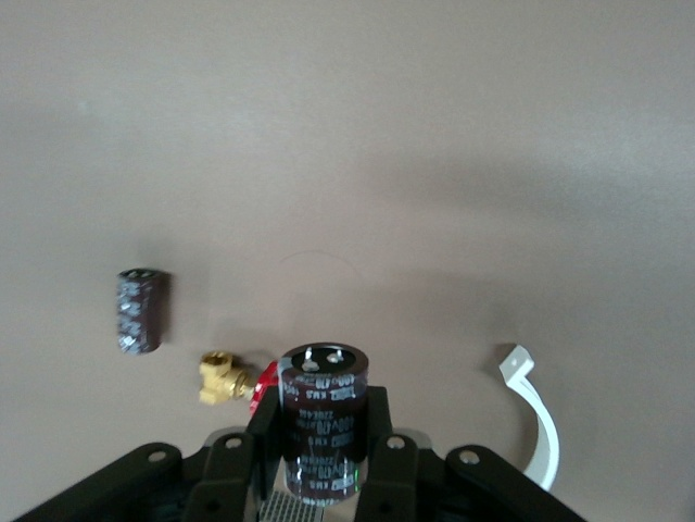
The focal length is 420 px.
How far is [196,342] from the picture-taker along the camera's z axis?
0.348 meters

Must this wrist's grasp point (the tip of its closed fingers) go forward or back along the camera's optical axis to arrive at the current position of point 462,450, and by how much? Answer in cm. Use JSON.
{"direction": "back", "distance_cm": 5.2}

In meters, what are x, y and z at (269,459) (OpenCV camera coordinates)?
(-0.025, 0.061, 0.131)

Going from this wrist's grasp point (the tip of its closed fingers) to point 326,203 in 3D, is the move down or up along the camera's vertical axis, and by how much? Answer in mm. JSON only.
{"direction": "up", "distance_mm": 108}

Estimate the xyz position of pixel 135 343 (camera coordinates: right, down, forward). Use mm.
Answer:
(-166, 59, 321)

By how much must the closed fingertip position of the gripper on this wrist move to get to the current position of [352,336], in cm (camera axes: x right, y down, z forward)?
(1.1, -0.6, 17.1)

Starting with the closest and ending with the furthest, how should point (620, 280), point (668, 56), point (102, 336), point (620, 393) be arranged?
point (668, 56) → point (620, 280) → point (620, 393) → point (102, 336)

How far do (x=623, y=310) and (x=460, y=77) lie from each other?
8.25 inches

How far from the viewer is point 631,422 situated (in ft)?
1.106

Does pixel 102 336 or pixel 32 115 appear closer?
pixel 32 115

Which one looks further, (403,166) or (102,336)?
(102,336)

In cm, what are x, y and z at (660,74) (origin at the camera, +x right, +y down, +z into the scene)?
(20.2, -12.5, 27.3)

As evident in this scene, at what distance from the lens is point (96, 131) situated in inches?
12.18

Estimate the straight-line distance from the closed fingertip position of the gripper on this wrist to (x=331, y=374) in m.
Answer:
0.049

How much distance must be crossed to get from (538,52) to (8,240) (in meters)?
0.422

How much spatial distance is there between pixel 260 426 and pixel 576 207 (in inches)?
10.58

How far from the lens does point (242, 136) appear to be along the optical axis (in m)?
0.303

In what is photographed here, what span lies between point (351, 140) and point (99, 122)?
0.613 ft

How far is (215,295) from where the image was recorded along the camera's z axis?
336 mm

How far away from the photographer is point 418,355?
0.336 metres

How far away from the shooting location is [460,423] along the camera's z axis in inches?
13.72

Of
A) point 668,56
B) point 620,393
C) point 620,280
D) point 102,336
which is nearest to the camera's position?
point 668,56

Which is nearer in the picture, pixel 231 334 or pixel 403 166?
pixel 403 166

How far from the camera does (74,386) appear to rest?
0.368m

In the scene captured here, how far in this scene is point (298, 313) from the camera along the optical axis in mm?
334

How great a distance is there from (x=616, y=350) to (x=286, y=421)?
294mm

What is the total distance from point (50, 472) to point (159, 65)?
0.379 metres
